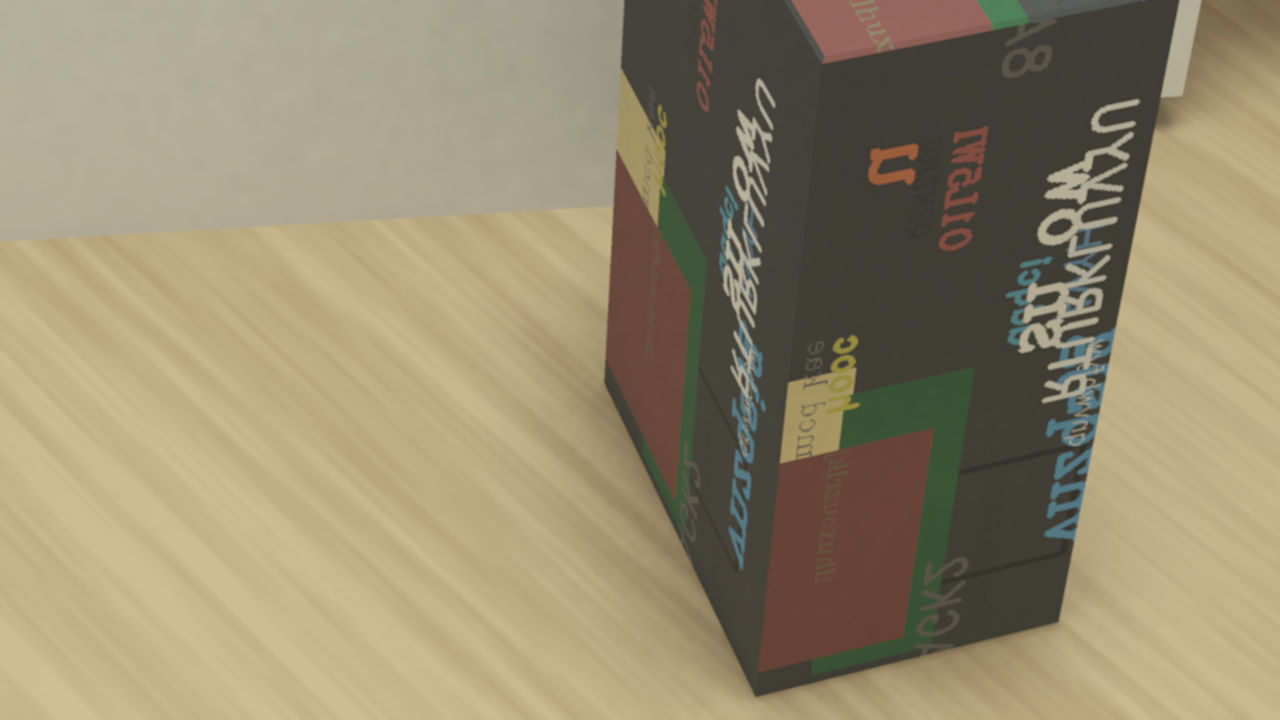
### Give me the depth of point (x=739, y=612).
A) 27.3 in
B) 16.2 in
A)

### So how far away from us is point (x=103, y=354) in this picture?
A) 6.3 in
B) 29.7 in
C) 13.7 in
B)

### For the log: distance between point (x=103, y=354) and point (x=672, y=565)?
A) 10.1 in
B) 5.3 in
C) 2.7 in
B)

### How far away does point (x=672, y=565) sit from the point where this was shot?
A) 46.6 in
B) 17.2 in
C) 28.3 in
C)

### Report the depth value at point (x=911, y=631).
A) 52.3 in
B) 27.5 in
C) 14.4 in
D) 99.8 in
B)

